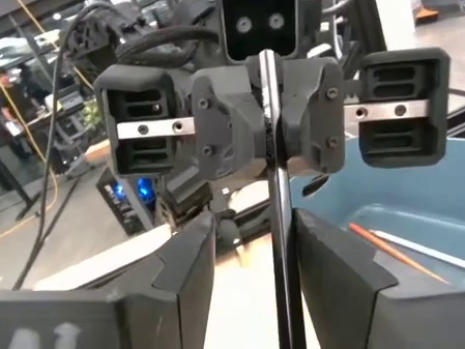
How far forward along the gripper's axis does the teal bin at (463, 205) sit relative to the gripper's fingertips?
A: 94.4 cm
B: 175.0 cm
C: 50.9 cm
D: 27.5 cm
D
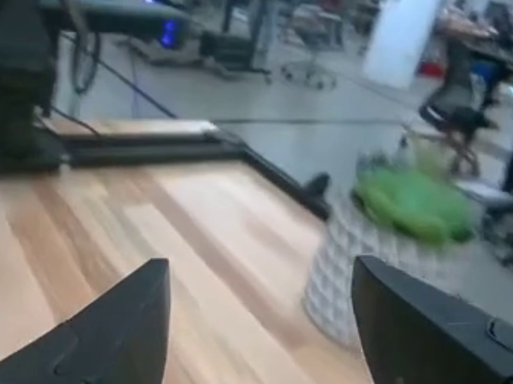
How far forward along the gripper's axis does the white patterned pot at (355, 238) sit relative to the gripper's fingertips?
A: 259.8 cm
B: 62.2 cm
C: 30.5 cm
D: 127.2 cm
C
